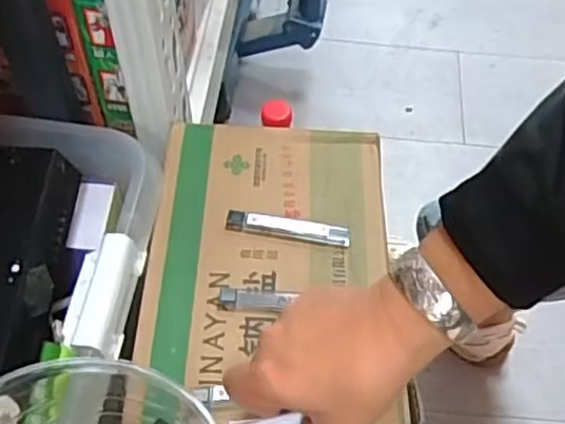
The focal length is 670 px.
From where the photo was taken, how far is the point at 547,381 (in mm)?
765

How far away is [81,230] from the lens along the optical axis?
0.58 m

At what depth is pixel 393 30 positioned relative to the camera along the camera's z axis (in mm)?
1157

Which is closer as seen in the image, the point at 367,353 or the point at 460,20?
the point at 367,353

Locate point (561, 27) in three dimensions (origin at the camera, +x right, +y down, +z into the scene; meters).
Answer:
(0.482, -0.317, 1.142)

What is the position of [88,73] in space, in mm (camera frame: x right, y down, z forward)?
(-187, -133, 675)

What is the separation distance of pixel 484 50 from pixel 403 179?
0.33 m

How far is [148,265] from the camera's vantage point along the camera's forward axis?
0.53 m

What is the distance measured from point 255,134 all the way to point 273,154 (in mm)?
26

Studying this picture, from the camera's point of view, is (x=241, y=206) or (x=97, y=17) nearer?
(x=241, y=206)

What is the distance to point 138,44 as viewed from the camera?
55.4 centimetres

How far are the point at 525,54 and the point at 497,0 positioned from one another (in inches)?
5.93

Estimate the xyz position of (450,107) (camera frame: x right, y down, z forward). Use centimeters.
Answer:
(26.2, -16.2, 103.4)

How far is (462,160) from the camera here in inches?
38.06

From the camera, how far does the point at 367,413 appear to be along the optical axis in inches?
13.74

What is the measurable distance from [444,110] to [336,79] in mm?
178

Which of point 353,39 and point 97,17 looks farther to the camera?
point 353,39

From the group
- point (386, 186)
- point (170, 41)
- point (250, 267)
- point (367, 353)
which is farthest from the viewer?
point (386, 186)

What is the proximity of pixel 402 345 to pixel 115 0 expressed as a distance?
1.118 feet

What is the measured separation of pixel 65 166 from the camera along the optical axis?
0.52m

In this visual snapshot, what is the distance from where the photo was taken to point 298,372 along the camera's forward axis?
36.2cm

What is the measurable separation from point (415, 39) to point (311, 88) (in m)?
0.22

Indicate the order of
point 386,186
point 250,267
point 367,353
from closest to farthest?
point 367,353 → point 250,267 → point 386,186
